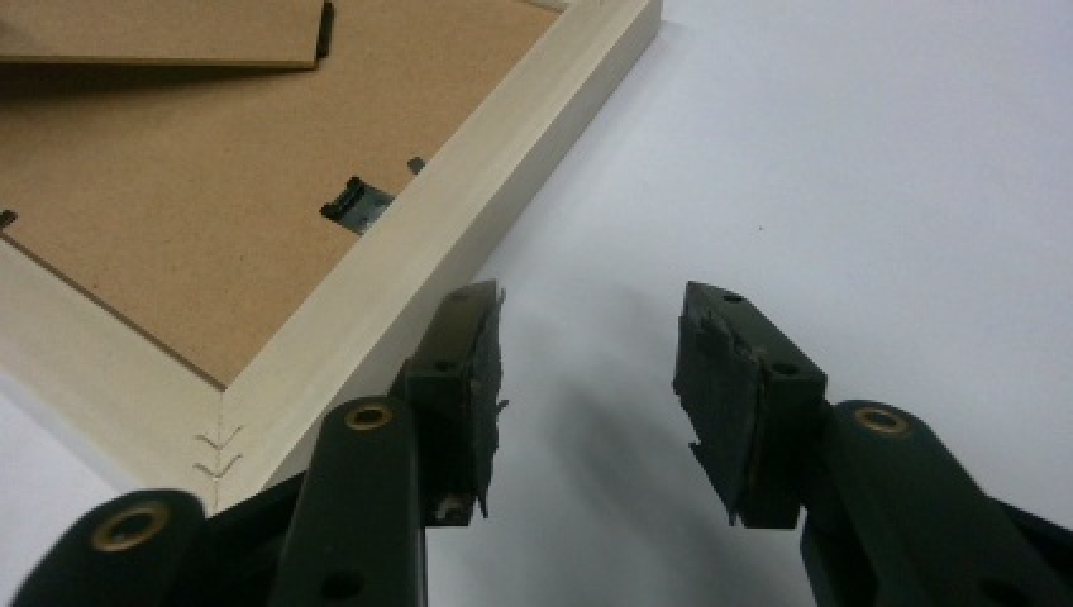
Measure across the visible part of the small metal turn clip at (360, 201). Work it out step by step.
Actual size ≈ 1.4 cm
Edge pixels: (339, 223), (375, 187)
Size in the image = √((375 - 339)² + (223 - 187)²) = 51 px
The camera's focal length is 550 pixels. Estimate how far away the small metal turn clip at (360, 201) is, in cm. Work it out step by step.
Distance from the camera = focal length · actual size / size in the image = 550 · 1.4 / 51 = 15.1 cm
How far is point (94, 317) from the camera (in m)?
0.120
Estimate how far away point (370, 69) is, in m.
0.177
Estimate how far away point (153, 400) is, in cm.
10.9
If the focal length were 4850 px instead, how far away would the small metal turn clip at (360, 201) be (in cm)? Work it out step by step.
Distance from the camera = focal length · actual size / size in the image = 4850 · 1.4 / 51 = 133.1 cm
